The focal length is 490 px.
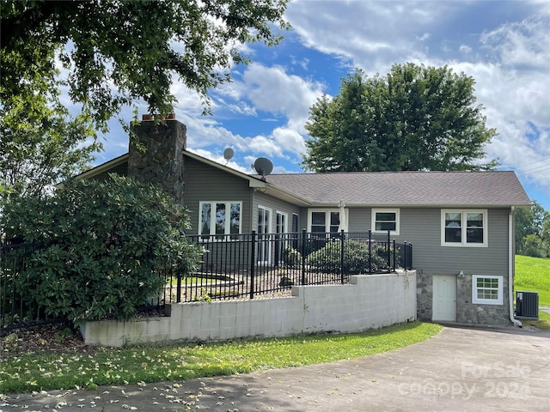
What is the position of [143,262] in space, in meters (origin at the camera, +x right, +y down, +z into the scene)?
(-2.01, 0.86, 7.46)

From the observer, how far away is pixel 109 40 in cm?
830

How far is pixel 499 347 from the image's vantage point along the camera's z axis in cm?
1124

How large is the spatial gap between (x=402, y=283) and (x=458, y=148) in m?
20.8

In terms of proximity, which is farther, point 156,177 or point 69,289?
point 156,177

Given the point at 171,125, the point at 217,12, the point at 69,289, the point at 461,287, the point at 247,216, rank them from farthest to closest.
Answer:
the point at 461,287
the point at 247,216
the point at 171,125
the point at 217,12
the point at 69,289

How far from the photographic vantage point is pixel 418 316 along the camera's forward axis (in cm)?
1953

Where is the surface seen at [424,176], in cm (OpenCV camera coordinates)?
(683, -135, 2216)

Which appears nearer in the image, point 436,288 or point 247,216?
point 247,216

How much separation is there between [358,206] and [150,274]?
13.8m

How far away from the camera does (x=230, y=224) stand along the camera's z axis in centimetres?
1617

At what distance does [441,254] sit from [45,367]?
16604 millimetres

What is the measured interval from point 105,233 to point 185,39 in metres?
5.02

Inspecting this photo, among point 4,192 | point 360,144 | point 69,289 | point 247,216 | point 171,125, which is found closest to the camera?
point 69,289

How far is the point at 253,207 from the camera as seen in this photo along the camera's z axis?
622 inches

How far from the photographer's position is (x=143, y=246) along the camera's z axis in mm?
7289

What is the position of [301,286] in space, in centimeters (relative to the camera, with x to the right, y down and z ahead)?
(54, 165, 998)

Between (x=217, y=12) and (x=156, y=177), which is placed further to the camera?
(x=156, y=177)

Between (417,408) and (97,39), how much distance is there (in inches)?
303

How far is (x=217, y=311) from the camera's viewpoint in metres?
8.28

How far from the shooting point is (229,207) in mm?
16109

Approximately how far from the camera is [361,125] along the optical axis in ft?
113

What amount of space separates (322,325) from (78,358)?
5.48 metres
